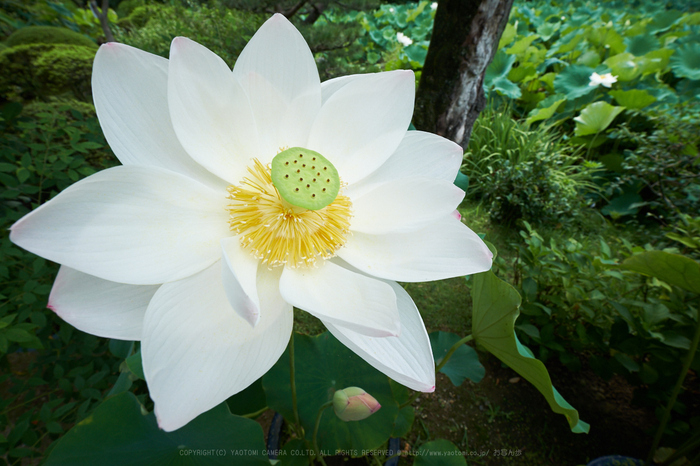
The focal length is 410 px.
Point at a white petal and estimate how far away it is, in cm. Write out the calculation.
Position in the image: (130, 225)
Endpoints: (12, 229), (226, 223)
Size in the image = √((226 − 12)² + (229 − 223)²) = 214 px
True size ≈ 9.0 cm
Depth = focal length × true size ÷ size in the image = 410 × 9.0 ÷ 214 = 17.2 cm
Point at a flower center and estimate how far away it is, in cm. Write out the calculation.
Position in the image: (290, 209)
Endpoints: (229, 214), (351, 204)
Size in the image = √((351 − 229)² + (214 − 204)²) = 122 px
True size ≈ 6.4 cm
Depth = focal length × true size ÷ size in the image = 410 × 6.4 ÷ 122 = 21.5 cm
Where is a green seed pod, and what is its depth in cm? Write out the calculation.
Position in the image: (305, 178)
Endpoints: (272, 159), (336, 196)
Size in the image = √((336 − 272)² + (196 − 159)²) = 74 px
True size ≈ 3.4 cm
Depth = focal length × true size ÷ size in the image = 410 × 3.4 ÷ 74 = 18.8 cm
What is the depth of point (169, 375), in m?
0.16
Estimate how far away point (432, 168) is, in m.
0.23
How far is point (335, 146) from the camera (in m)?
0.23
